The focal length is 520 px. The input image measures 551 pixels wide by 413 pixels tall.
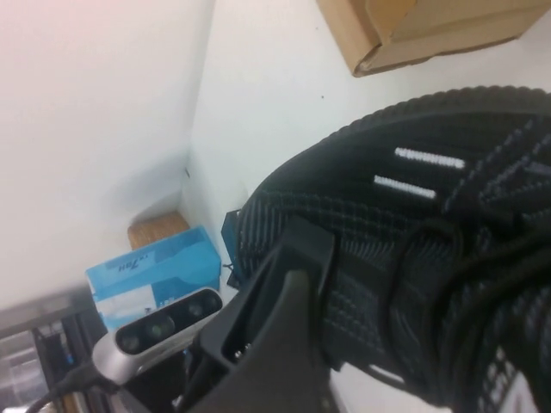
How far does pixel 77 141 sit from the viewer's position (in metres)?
0.890

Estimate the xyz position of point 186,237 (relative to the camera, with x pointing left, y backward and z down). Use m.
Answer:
(0.182, -1.152, 0.057)

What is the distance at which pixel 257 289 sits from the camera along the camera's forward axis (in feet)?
0.729

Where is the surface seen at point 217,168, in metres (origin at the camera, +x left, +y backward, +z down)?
(0.104, -1.060, -0.091)

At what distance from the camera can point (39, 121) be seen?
808 mm

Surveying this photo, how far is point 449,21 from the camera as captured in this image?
0.263 m

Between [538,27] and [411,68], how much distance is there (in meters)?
0.131

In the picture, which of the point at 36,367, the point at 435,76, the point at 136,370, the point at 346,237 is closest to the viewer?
the point at 346,237

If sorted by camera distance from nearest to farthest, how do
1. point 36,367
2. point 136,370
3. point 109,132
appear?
point 136,370 → point 109,132 → point 36,367

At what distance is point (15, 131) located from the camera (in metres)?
0.806

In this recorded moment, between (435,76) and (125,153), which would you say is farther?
(125,153)

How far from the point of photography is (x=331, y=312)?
0.681 ft

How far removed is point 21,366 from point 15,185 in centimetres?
89.3

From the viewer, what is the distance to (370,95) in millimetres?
520

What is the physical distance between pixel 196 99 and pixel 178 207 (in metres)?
0.446

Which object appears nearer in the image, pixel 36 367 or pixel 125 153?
pixel 125 153

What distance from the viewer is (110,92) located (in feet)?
2.689

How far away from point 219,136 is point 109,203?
12.44 inches

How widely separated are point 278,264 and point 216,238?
0.929 meters

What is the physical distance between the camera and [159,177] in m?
1.134

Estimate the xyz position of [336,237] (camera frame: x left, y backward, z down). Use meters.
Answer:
(-0.027, -0.207, 0.010)

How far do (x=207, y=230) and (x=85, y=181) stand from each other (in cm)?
29.4
